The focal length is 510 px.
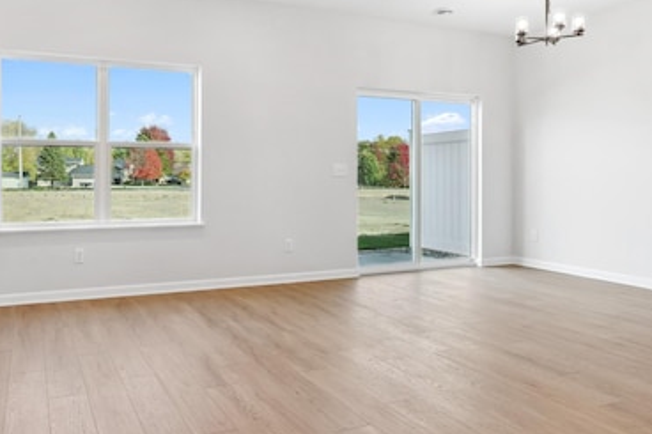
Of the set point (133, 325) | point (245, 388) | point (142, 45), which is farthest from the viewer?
point (142, 45)

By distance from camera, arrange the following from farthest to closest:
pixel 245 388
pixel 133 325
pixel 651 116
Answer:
1. pixel 651 116
2. pixel 133 325
3. pixel 245 388

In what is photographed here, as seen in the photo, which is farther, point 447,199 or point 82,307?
point 447,199

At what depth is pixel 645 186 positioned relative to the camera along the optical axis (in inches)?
227

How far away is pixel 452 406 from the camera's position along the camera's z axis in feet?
8.62

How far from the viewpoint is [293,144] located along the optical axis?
5.38 metres

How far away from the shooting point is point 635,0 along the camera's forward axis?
570 cm

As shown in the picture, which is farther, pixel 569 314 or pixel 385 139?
pixel 385 139

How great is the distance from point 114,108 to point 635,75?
522cm

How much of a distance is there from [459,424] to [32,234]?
11.7ft

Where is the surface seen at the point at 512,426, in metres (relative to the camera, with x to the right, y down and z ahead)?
(0.79, 0.91, 2.47)

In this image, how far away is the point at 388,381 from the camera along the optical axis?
114 inches

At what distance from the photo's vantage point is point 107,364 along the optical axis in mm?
2875

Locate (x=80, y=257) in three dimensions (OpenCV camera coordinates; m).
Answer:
(-2.19, 0.36, 4.30)

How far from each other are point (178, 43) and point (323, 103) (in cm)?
167

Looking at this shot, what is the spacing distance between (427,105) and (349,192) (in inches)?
64.5

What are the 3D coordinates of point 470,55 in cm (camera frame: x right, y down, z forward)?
(171, -199, 663)

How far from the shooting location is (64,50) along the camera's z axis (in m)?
4.16

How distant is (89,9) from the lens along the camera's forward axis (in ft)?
13.9

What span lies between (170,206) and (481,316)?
2889 mm

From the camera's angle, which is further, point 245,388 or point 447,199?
point 447,199

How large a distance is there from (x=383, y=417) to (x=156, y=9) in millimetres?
4004

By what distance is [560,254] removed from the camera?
6.56 m
